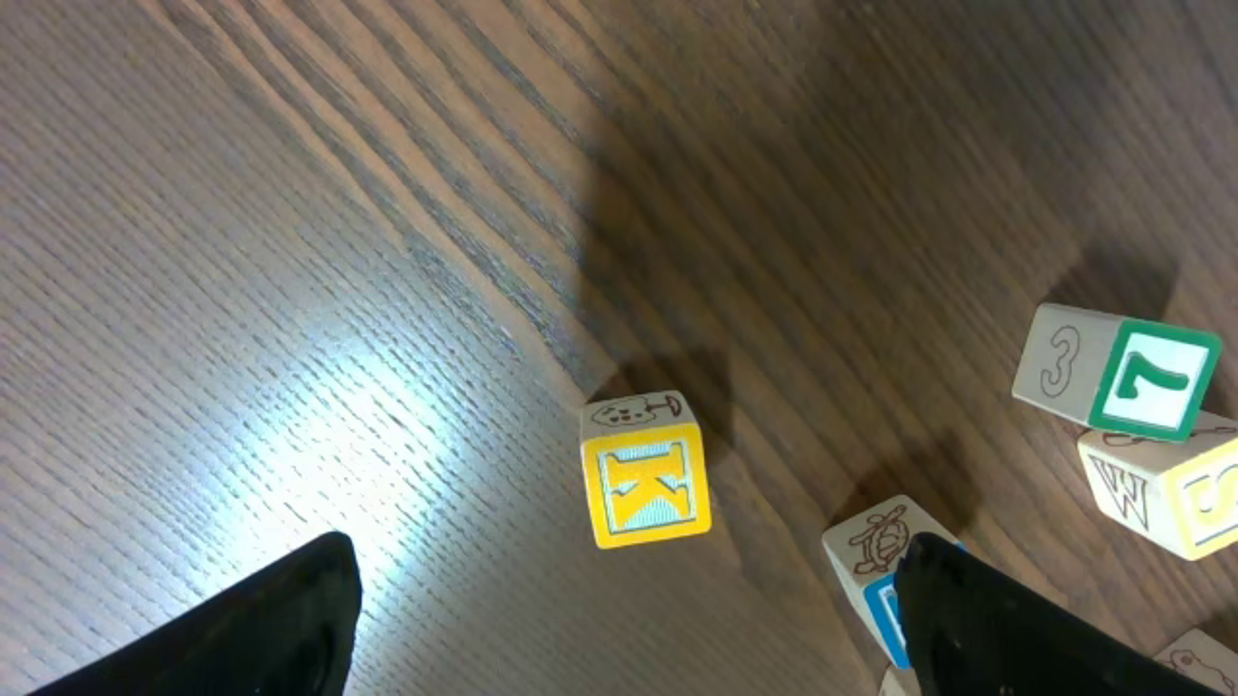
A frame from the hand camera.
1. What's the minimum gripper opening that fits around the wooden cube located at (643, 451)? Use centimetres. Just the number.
2.9
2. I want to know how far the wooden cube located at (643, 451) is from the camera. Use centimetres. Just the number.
15.4
